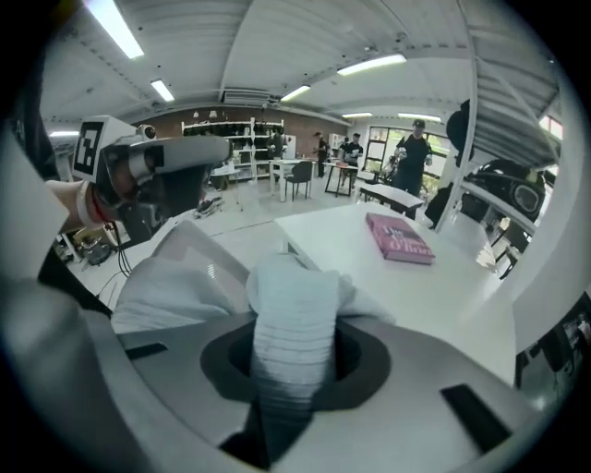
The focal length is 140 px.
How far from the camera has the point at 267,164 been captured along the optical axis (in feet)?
14.257

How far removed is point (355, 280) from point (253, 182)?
455.1cm

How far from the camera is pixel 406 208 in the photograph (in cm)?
114.2

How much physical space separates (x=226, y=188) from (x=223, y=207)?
1407mm

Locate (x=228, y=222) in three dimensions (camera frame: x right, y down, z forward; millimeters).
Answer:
(-1122, -252, 2100)

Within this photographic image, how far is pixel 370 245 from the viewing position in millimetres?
393

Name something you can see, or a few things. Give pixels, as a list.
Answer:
- garment (290,314)

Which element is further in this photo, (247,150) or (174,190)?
(247,150)

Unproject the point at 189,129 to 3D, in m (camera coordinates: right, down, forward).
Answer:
(-3.060, -3.054, 2.738)

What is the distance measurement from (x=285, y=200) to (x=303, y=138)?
3232 millimetres

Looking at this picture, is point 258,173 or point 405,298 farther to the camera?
point 258,173

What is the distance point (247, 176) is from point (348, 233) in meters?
4.628

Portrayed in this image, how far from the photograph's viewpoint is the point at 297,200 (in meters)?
2.959

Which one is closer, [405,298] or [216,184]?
[405,298]

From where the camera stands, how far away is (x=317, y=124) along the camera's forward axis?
433.3cm

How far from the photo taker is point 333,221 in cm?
49.6

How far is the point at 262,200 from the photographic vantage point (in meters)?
2.926

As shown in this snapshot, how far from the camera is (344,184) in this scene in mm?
3972
